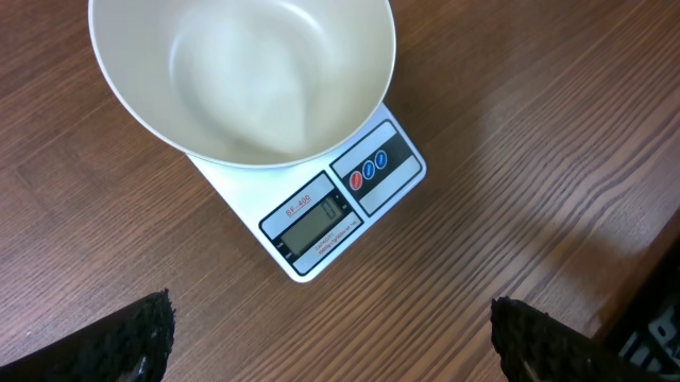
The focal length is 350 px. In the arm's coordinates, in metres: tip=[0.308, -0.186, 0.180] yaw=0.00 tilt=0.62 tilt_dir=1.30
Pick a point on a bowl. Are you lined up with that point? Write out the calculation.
Bowl: at (242, 79)
Spot straight below the gripper: (294, 266)
Gap right in the image ~ -0.044 m
Gap up in the image ~ 0.136 m
Image right, in the arm's axes = (cos(yaw), sin(yaw)) = (cos(0.00), sin(0.00)) = (1.000, 0.000)
Image up, in the arm's axes = (-sin(yaw), cos(yaw)) = (0.000, 1.000)
Move = gap right * image right + gap up * image up = -0.044 * (1.000, 0.000) + 0.136 * (0.000, 1.000) = (-0.044, 0.136) m
New position = tip + move = (0.308, -0.186) + (-0.044, 0.136) = (0.264, -0.050) m
Distance to move = sqrt((-0.044)**2 + 0.136**2) = 0.143 m
Lined up (within 0.02 m)? 0.143 >= 0.02, so no
